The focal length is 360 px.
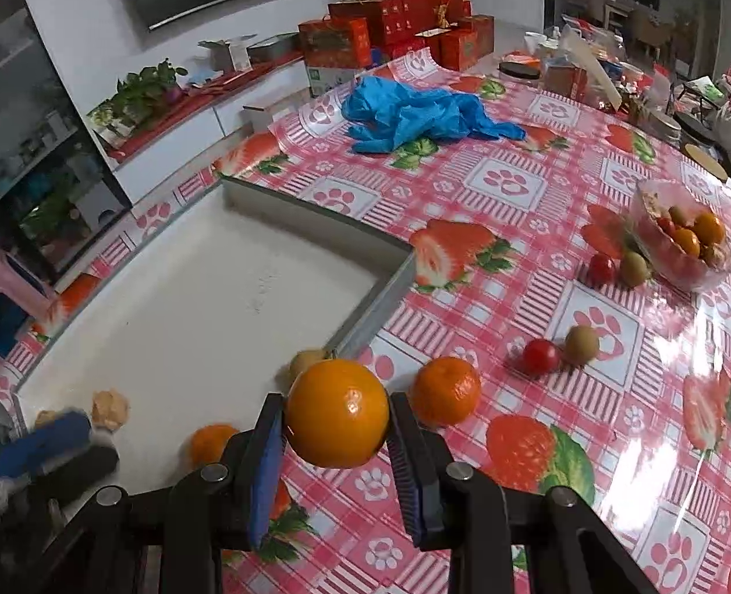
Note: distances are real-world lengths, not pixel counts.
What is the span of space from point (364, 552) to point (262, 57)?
2.025 meters

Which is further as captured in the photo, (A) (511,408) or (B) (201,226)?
(B) (201,226)

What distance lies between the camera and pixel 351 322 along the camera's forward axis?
9.33 inches

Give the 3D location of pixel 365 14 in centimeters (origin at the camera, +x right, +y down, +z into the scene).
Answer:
(3.9, -150.4, 146.7)

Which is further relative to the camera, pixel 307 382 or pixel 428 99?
pixel 428 99

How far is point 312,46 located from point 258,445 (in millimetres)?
2009

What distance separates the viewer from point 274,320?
24.3 cm

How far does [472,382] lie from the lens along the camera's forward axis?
0.178 meters

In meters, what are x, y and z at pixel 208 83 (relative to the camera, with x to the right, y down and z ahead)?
(-0.749, -1.078, 1.426)

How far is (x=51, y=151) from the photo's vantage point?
2.880 ft

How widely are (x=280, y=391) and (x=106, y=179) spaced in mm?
1451

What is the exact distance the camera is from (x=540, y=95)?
44.9cm

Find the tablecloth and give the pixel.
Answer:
(614, 538)

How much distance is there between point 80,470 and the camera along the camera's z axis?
92 mm

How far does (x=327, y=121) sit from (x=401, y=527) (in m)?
0.428

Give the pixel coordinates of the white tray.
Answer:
(379, 296)

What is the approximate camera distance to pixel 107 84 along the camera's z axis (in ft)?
3.517

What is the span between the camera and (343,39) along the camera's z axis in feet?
4.682

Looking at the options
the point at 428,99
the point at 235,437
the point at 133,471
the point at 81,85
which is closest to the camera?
the point at 235,437

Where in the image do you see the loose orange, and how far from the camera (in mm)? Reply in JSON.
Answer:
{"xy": [446, 390], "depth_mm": 176}
